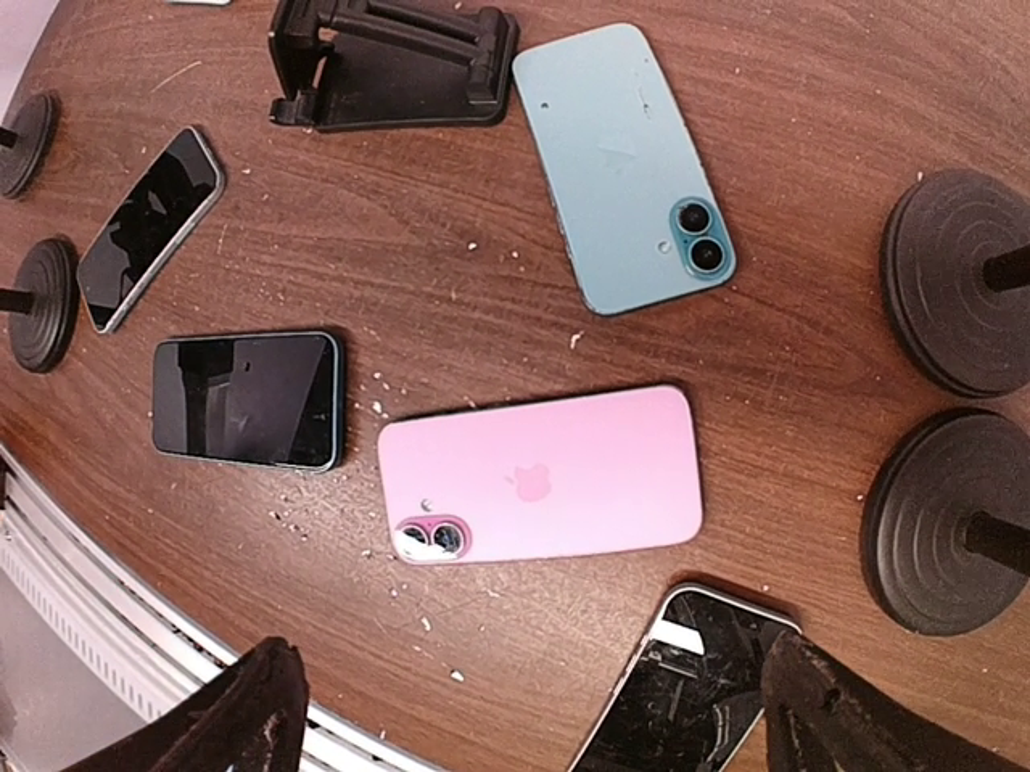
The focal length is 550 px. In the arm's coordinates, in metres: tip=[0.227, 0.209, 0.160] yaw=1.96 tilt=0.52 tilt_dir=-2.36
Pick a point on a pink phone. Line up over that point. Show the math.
Pink phone: pixel (581, 475)
Spot straight below the gripper: (601, 524)
Offset right in the picture ~ -0.008 m
Offset up in the picture ~ 0.022 m
Picture right, in the arm's axes = (cos(yaw), sin(yaw)) = (cos(1.96), sin(1.96)) = (-0.379, 0.925)
Picture up, in the arm's axes = (-sin(yaw), cos(yaw)) = (-0.925, -0.379)
Move = offset right * picture right + offset up * picture up = -0.008 * (-0.379, 0.925) + 0.022 * (-0.925, -0.379) = (-0.017, -0.016) m
New position = tip + move = (0.227, 0.209) + (-0.017, -0.016) = (0.210, 0.193) m
Length of the move = sqrt((-0.017)**2 + (-0.016)**2) = 0.023 m
Lined up already (within 0.02 m)? 0.023 >= 0.02, so no
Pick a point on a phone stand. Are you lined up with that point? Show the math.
Phone stand: pixel (398, 65)
Spot straight below the gripper: (601, 524)
Offset right in the picture ~ -0.098 m
Offset up in the picture ~ 0.239 m
Picture right, in the arm's axes = (cos(yaw), sin(yaw)) = (cos(1.96), sin(1.96)) = (-0.379, 0.925)
Picture up, in the arm's axes = (-sin(yaw), cos(yaw)) = (-0.925, -0.379)
Move = offset right * picture right + offset up * picture up = -0.098 * (-0.379, 0.925) + 0.239 * (-0.925, -0.379) = (-0.184, -0.181) m
New position = tip + move = (0.227, 0.209) + (-0.184, -0.181) = (0.043, 0.028) m
Length of the move = sqrt((-0.184)**2 + (-0.181)**2) = 0.258 m
Lined up (within 0.02 m)? 0.258 >= 0.02, so no
